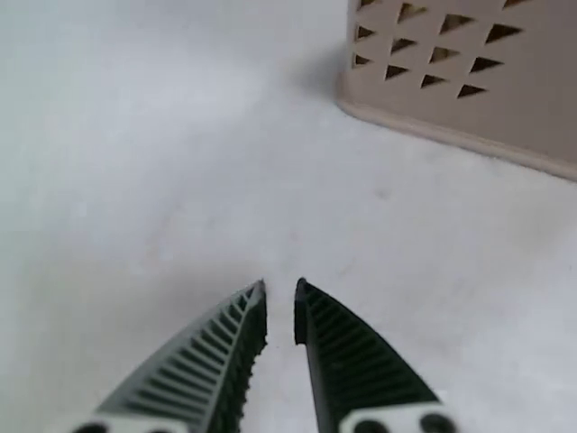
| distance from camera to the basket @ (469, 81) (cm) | 16.5 |
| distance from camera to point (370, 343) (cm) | 10.0 |
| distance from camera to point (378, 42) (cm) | 16.7 |
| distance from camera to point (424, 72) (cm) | 17.0 |
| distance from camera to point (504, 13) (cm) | 13.3 |
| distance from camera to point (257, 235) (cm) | 19.2 |
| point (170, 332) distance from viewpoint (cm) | 17.9 |
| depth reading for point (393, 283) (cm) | 17.7 |
